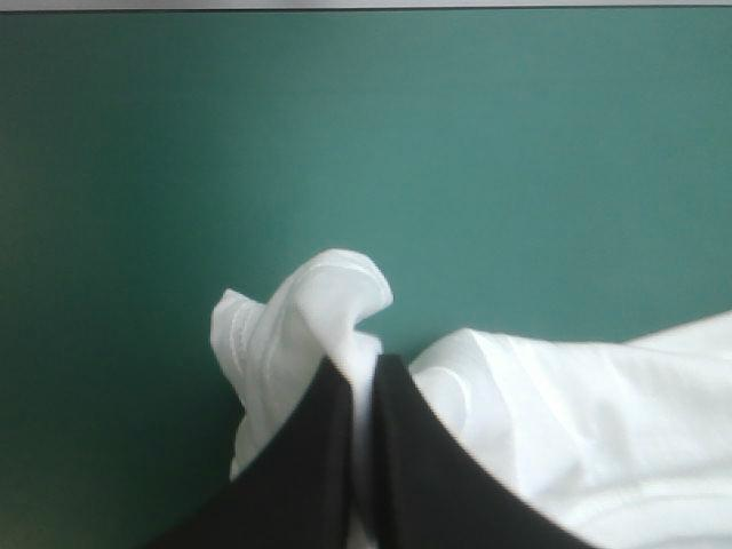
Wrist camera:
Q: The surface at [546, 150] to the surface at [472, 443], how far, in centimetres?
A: 16.2 centimetres
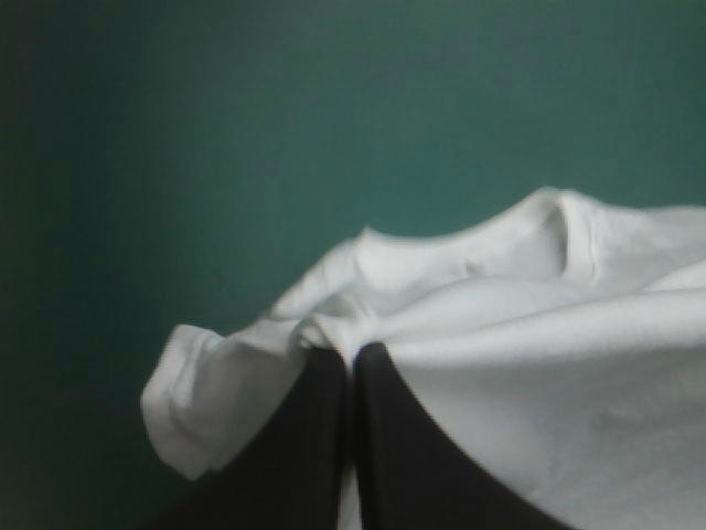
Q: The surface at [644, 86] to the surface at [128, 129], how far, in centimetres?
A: 43.2 centimetres
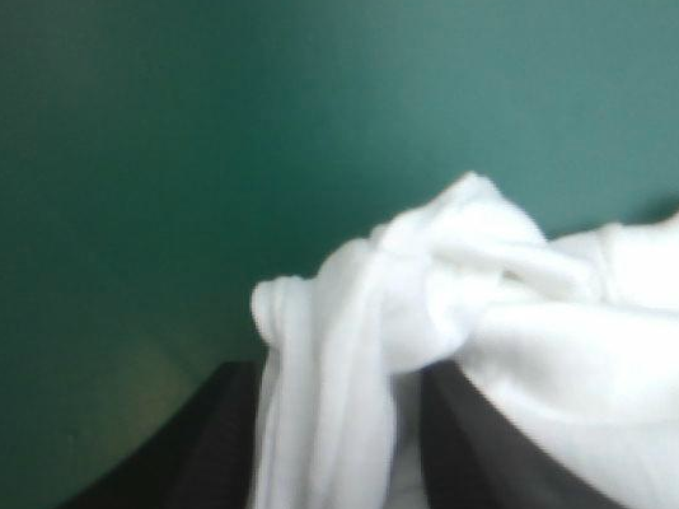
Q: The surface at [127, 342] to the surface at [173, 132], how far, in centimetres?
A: 5.1 centimetres
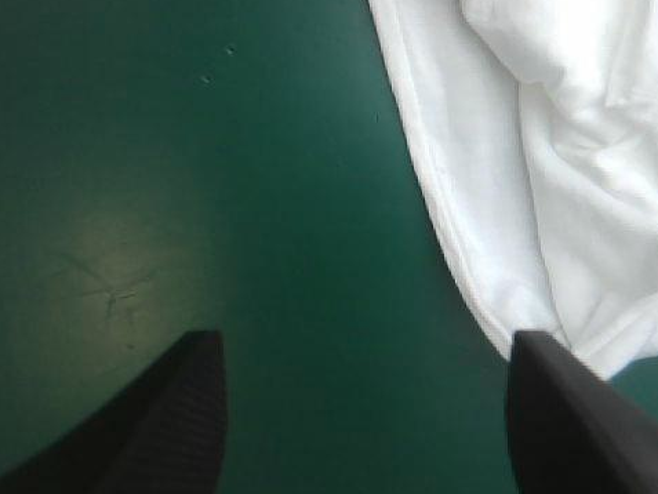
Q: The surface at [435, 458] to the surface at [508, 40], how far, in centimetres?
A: 14.7 centimetres
